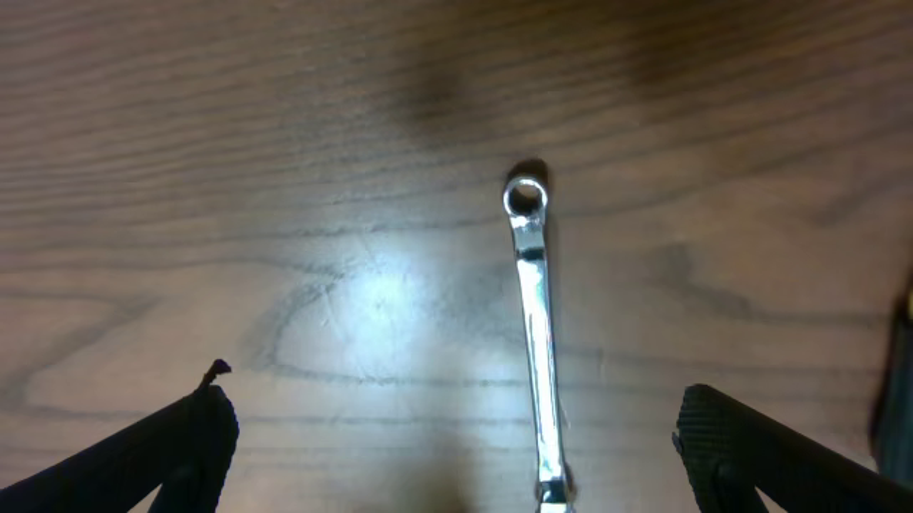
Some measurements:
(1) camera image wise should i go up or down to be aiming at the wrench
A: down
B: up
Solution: B
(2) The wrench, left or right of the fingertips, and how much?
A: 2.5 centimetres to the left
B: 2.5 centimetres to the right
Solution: B
